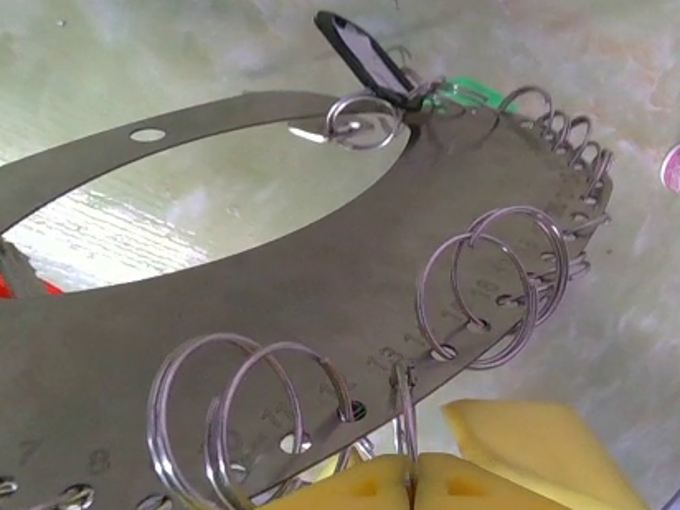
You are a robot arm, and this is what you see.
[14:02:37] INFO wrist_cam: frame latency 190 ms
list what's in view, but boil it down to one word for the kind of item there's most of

rings

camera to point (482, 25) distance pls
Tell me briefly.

It's about 260 mm away.

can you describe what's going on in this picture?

a flat grey metal plate with a big oval opening and numbered holes along its edge is over a pale green, marbled surface. lots of metal rings hang from the holes, with a black tag and a bright green piece near the top. yellow gripper fingers are at the bottom, closed on one of the rings.

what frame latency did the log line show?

190 ms

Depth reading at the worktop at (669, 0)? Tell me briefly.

That's 292 mm.

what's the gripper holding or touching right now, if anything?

it's pinching a metal ring that hangs from the plate.

